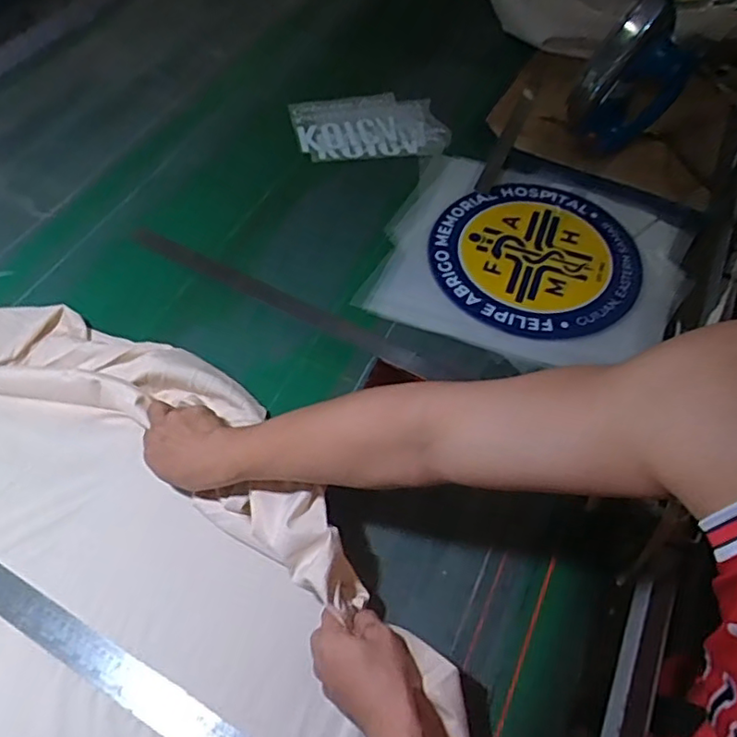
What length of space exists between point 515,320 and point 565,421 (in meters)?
0.448

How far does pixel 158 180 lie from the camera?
0.914m

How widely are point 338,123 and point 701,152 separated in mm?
704

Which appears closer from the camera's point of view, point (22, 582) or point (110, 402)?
point (22, 582)

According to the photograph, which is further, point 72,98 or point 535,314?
point 72,98

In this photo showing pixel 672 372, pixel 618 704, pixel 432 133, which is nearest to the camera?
pixel 672 372

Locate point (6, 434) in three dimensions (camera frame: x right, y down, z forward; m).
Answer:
(-0.409, 0.074, 0.693)

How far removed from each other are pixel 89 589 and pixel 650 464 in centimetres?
53.7

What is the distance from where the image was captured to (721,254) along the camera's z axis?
36.29 inches

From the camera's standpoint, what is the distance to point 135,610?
1.971 ft

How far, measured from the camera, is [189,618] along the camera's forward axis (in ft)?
1.950

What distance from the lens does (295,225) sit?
0.922m

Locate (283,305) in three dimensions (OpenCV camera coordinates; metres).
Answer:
(-0.113, -0.084, 0.813)

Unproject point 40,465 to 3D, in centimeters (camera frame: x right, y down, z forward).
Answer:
(-36.5, 10.7, 68.3)

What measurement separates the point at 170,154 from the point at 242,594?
2.210 ft

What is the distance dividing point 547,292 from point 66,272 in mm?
668

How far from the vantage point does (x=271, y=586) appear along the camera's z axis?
0.604 meters

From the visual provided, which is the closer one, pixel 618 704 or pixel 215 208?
pixel 618 704

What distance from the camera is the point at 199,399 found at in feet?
2.362

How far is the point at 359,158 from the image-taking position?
1.006m

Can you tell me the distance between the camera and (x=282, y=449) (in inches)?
20.70

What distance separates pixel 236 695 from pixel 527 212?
750 mm

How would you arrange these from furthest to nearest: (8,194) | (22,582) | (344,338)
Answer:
(8,194) > (344,338) > (22,582)
